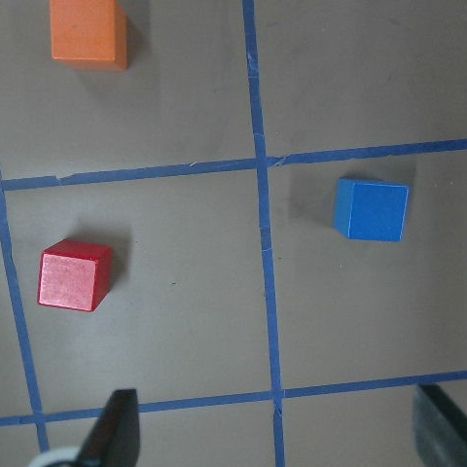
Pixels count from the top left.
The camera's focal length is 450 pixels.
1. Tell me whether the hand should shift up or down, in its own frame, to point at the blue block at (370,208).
Up.
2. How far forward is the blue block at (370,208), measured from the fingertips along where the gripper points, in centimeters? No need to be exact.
23 cm.
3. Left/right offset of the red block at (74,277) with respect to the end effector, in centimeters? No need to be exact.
15 cm left.
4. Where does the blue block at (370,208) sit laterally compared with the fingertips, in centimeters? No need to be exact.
10 cm right.
